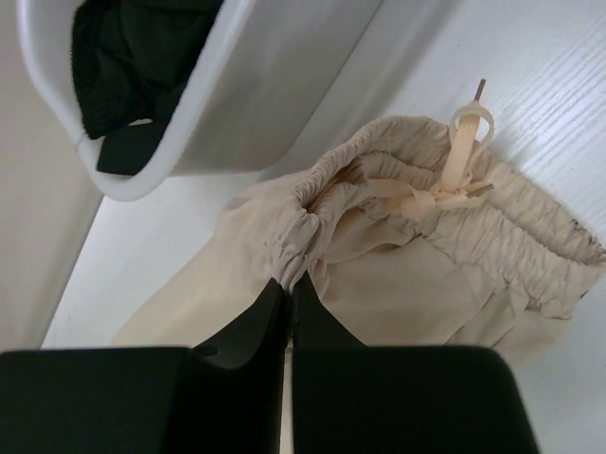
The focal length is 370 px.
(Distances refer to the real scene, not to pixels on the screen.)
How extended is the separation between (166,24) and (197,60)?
37 mm

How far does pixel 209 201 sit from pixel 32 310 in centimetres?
56.8

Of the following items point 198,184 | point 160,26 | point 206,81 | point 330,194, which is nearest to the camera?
point 330,194

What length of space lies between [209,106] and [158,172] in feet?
0.173

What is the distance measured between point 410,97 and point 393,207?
3.86 inches

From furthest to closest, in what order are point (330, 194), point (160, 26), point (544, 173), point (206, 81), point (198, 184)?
point (198, 184) > point (160, 26) > point (544, 173) > point (206, 81) > point (330, 194)

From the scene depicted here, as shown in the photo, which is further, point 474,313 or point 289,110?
point 289,110

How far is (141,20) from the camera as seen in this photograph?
28.1 cm

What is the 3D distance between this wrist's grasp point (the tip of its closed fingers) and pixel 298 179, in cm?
4.5

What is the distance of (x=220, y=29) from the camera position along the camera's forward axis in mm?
187

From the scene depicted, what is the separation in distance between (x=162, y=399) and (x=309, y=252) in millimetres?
111

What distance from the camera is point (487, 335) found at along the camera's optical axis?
0.785 ft

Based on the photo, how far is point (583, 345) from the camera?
8.82 inches

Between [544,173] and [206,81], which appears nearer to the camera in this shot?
[206,81]

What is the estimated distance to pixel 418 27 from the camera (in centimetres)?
27.0

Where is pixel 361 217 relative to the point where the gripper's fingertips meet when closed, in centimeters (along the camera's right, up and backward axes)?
(4.0, 2.8, -8.5)

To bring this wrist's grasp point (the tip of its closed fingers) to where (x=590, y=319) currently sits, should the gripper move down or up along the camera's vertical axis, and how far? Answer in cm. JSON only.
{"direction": "down", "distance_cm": 3.4}

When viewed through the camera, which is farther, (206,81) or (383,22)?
(383,22)

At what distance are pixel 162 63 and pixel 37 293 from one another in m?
0.638

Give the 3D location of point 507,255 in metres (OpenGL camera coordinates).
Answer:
(0.129, -0.016, -0.235)

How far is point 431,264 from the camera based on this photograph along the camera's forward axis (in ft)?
0.830

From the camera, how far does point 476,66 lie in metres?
0.249

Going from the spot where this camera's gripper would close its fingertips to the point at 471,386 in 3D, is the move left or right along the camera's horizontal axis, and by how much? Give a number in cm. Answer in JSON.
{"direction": "right", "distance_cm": 1.9}

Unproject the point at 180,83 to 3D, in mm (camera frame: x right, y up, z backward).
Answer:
(-93, 109, -276)

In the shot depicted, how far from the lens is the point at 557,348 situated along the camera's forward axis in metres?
0.232

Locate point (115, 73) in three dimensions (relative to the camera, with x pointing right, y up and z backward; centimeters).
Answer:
(-15.5, 12.9, -30.3)

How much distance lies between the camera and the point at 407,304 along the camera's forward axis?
0.248 meters
